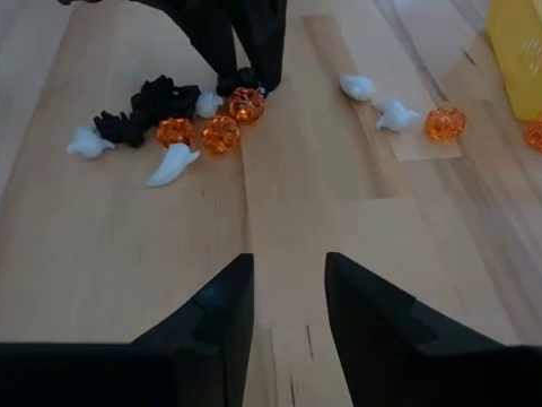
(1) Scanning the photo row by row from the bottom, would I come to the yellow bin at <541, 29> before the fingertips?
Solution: no
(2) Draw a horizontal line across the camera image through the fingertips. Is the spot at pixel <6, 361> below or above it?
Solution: below
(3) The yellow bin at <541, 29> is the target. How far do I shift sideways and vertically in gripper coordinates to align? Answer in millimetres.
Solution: 156 to the right, 77 up
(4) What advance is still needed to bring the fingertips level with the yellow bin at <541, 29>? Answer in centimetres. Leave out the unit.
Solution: 13.7
